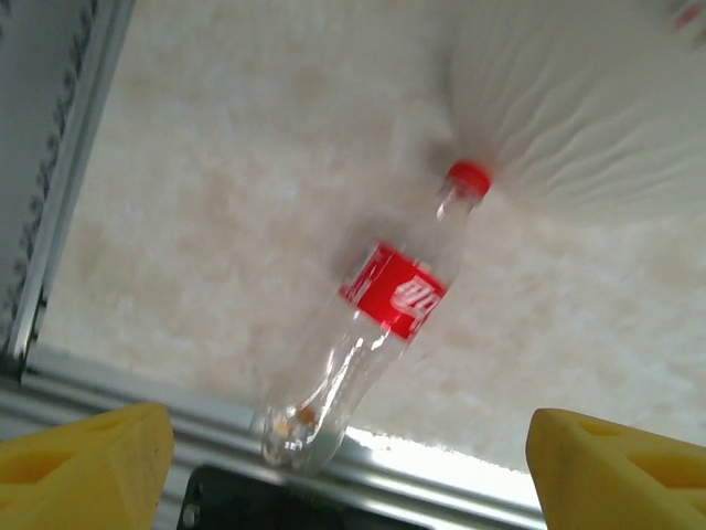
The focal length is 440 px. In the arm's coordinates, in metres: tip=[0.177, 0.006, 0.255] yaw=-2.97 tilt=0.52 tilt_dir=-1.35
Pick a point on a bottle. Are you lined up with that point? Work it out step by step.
Bottle: pixel (381, 316)
Spot straight below the gripper: (356, 340)
Offset right in the image ≈ 0.016 m
Offset up in the image ≈ 0.017 m
Image right, in the arm's axes = (cos(yaw), sin(yaw)) = (cos(-2.97), sin(-2.97)) = (-0.985, -0.171)
Image up, in the arm's axes = (-sin(yaw), cos(yaw)) = (0.171, -0.985)
Move = offset right × image right + offset up × image up = 0.016 × (-0.985, -0.171) + 0.017 × (0.171, -0.985) = (-0.013, -0.019) m
New position = tip + move = (0.177, 0.006) + (-0.013, -0.019) = (0.164, -0.013) m
Length of the move = √((-0.013)² + (-0.019)²) = 0.023 m
Lined up (within 0.02 m)? 0.023 ≥ 0.02, so no
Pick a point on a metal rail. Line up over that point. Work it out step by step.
Metal rail: pixel (463, 474)
Spot straight below the gripper: (356, 340)
Offset right in the image ≈ 0.082 m
Offset up in the image ≈ -0.106 m
Image right, in the arm's axes = (cos(yaw), sin(yaw)) = (cos(-2.97), sin(-2.97)) = (-0.985, -0.171)
Image up, in the arm's axes = (-sin(yaw), cos(yaw)) = (0.171, -0.985)
Move = offset right × image right + offset up × image up = 0.082 × (-0.985, -0.171) + (-0.106) × (0.171, -0.985) = (-0.099, 0.090) m
New position = tip + move = (0.177, 0.006) + (-0.099, 0.090) = (0.078, 0.096) m
Length of the move = √((-0.099)² + 0.090²) = 0.134 m
Already lined up (within 0.02 m)? 0.134 ≥ 0.02, so no
